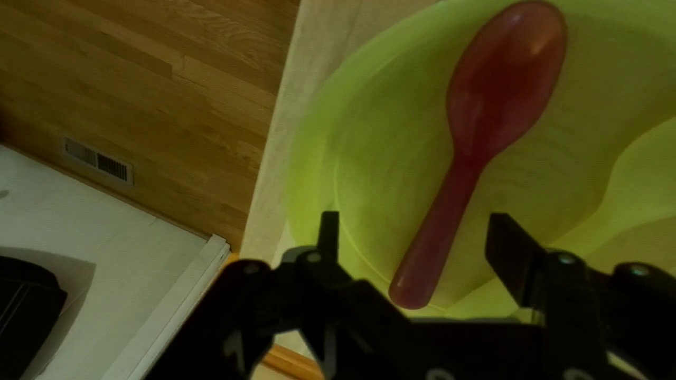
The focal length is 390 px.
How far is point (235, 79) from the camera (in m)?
1.224
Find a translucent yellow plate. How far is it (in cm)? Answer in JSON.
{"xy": [372, 153], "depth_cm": 17.2}
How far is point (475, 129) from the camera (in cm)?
14.2
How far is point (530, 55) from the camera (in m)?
0.122
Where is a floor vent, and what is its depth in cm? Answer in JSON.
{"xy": [109, 165], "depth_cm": 163.8}
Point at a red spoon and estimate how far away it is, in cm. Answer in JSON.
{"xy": [505, 75], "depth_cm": 12.8}
